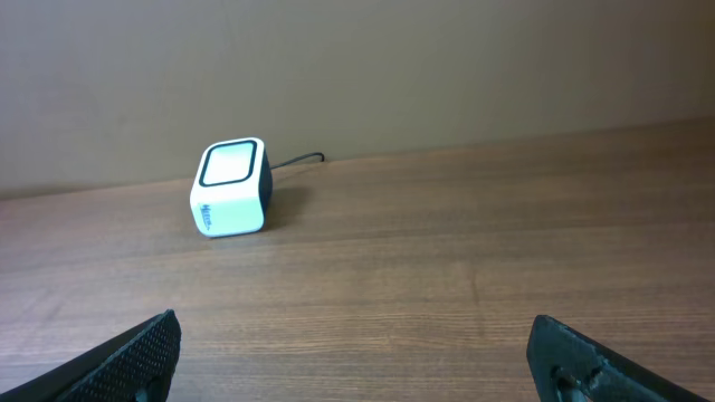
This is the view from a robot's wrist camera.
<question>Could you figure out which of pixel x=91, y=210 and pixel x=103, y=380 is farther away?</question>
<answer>pixel x=91, y=210</answer>
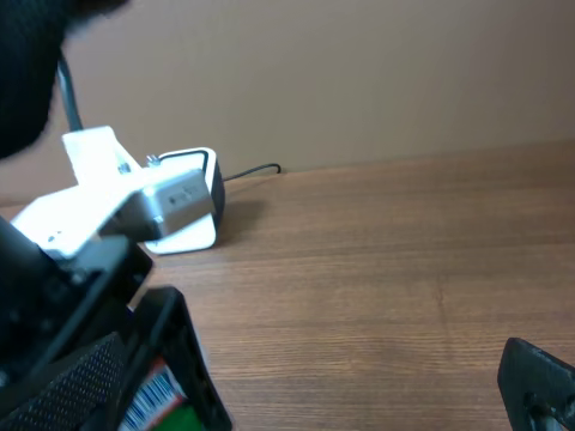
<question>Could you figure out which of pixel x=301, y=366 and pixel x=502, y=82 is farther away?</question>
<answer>pixel x=502, y=82</answer>
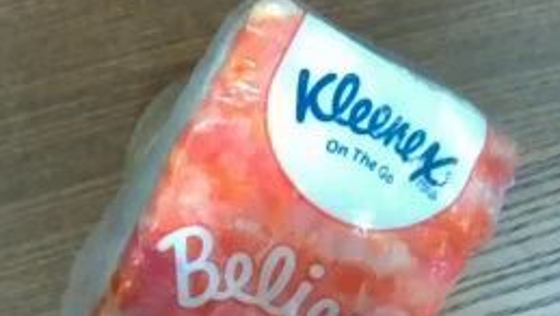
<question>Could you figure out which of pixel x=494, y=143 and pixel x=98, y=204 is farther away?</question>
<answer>pixel x=98, y=204</answer>
